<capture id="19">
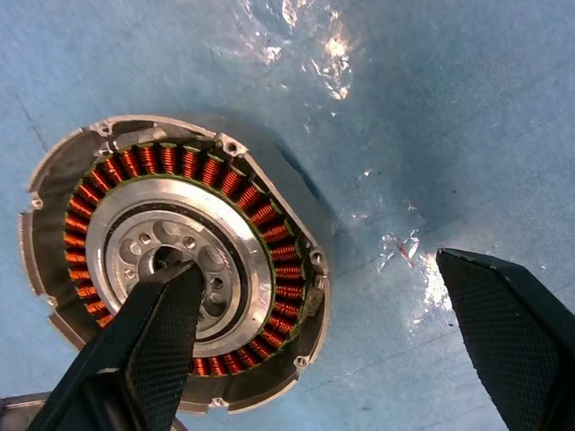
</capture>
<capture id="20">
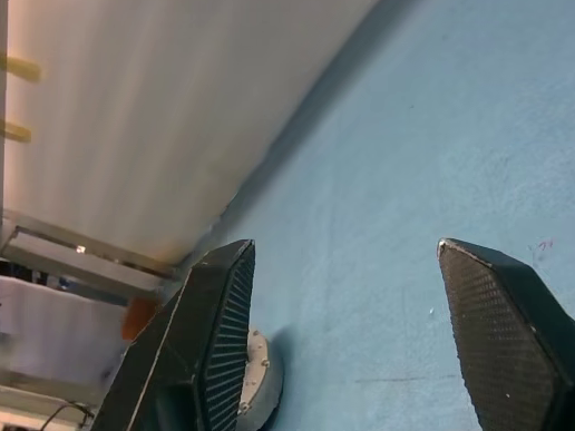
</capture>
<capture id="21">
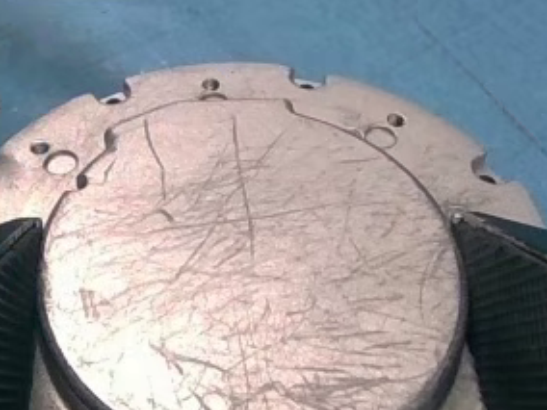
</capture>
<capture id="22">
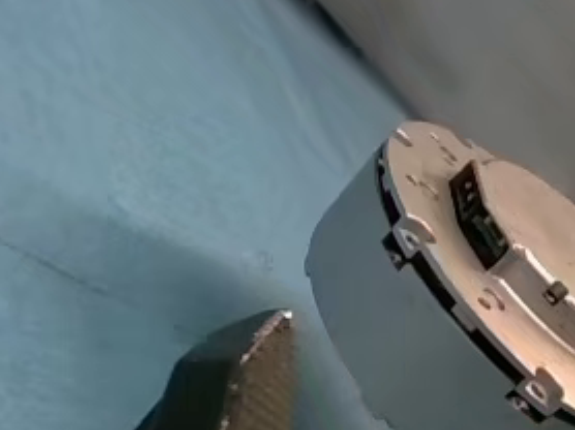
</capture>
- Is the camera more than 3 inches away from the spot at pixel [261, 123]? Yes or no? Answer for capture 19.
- Yes
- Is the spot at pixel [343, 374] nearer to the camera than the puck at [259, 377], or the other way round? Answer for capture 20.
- The spot at pixel [343, 374]
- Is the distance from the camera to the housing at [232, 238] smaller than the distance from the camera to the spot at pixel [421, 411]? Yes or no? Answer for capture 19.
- Yes
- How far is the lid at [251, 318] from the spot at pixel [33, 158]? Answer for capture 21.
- 1.7 inches
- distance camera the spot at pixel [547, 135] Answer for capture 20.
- 8.7 inches
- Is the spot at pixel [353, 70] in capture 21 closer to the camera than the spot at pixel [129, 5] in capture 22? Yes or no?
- Yes
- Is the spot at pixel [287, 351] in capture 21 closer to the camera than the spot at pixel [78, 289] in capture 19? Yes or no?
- Yes
